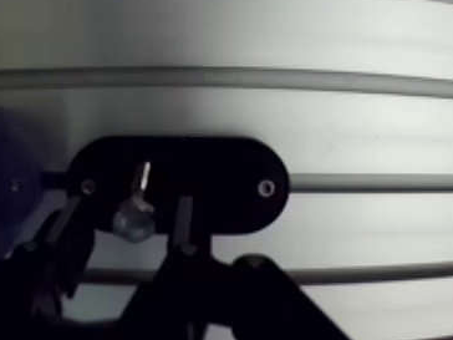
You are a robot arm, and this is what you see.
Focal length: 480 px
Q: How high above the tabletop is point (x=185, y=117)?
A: 0.0 cm.
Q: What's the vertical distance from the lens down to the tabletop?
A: 22.3 cm.
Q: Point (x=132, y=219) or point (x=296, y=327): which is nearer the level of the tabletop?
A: Point (x=132, y=219).
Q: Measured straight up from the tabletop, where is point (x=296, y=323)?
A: 12.8 cm.
